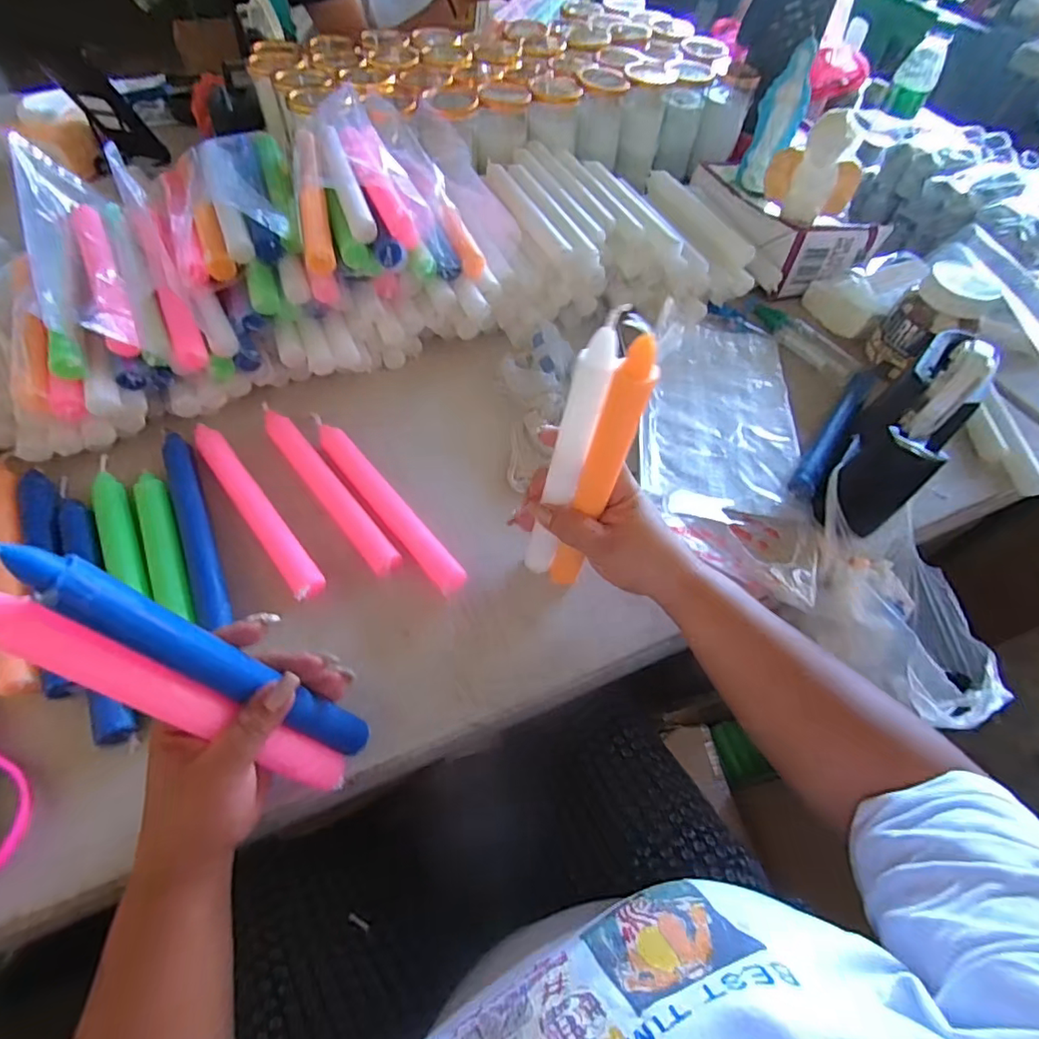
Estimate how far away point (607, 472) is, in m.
0.334
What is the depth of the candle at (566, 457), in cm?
35.0
